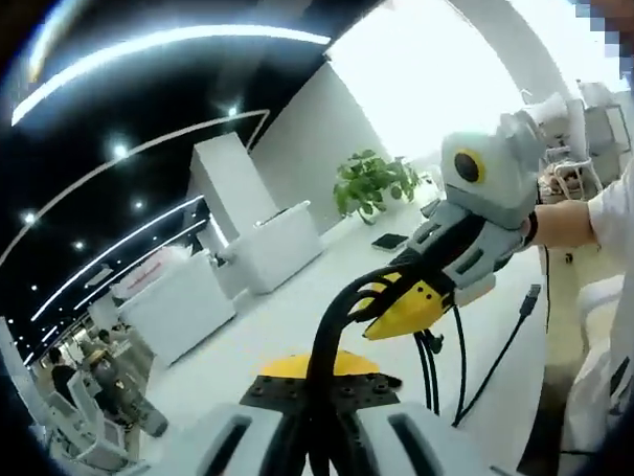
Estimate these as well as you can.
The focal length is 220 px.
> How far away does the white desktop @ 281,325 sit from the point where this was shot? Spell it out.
Five hundred eighteen millimetres.
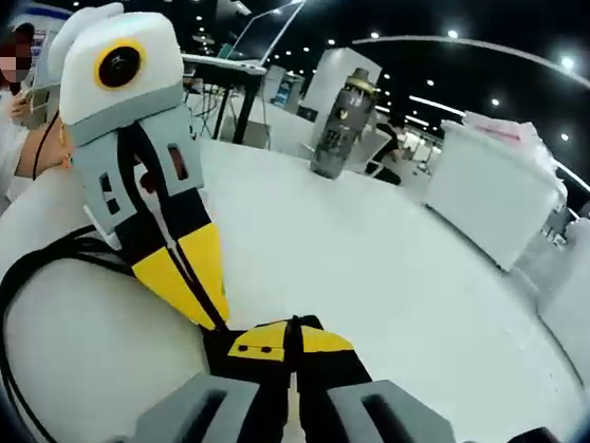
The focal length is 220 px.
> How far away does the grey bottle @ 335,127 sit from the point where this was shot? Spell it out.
Four hundred seventeen millimetres.
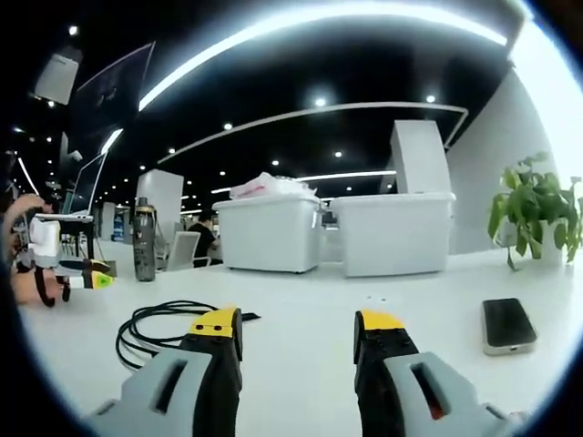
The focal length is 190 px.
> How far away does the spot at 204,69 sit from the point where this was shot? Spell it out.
One thousand seven hundred seventy-seven millimetres.
